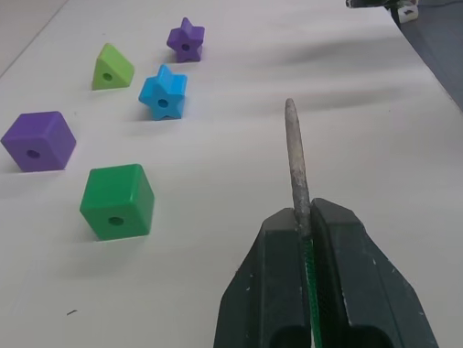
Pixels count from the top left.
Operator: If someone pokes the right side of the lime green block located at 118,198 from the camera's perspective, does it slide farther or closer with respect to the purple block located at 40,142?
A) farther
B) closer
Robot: B
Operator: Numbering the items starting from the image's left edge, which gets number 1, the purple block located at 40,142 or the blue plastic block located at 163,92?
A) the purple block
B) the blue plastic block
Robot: A
